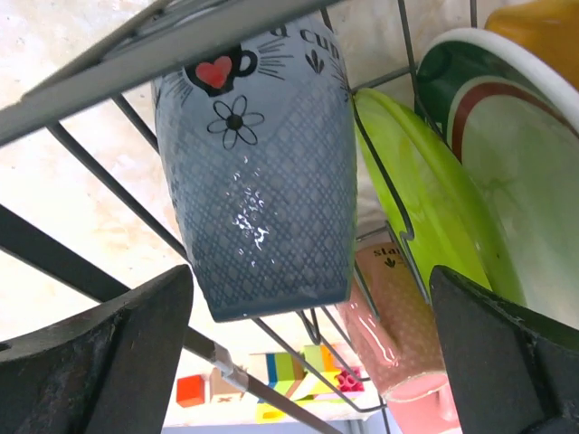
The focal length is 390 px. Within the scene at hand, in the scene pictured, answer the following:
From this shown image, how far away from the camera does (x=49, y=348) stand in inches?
2.96

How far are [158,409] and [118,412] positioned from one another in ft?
0.081

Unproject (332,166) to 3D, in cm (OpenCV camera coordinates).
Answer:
(1.3, -1.5, 11.5)

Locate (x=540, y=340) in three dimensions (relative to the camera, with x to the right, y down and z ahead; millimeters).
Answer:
(51, 25, 75)

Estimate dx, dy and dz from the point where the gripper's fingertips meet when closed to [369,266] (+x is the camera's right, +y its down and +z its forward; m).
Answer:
(0.044, 0.011, 0.104)

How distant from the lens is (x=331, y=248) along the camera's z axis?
0.377 feet

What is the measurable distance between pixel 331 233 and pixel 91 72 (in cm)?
7.1

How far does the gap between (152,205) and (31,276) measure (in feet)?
0.359

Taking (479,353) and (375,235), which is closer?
(479,353)

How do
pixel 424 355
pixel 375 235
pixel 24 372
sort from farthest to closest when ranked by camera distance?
pixel 375 235 → pixel 424 355 → pixel 24 372

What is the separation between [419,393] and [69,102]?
0.245m

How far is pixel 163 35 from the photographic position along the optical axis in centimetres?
6.7

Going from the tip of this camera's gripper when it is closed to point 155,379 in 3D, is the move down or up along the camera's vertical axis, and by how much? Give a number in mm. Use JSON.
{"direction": "down", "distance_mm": 25}

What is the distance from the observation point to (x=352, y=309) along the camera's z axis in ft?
0.731

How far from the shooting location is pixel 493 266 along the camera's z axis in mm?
114

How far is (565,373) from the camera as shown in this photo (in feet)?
0.209

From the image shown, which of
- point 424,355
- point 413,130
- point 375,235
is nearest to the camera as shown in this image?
point 413,130

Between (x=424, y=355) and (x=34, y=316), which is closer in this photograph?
(x=424, y=355)

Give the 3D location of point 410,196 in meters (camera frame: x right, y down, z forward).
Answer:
(0.049, -0.008, 0.155)

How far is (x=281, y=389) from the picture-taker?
42.4 centimetres

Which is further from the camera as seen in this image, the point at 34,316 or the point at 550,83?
the point at 34,316

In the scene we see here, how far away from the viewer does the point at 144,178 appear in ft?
0.754

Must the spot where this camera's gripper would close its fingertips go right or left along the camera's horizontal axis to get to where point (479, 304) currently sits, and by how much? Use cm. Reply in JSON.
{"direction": "right", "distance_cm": 4.2}

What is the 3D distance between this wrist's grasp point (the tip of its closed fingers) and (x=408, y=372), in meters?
0.112

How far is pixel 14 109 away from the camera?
0.074 metres

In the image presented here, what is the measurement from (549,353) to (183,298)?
109mm

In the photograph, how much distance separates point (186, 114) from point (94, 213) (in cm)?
16.1
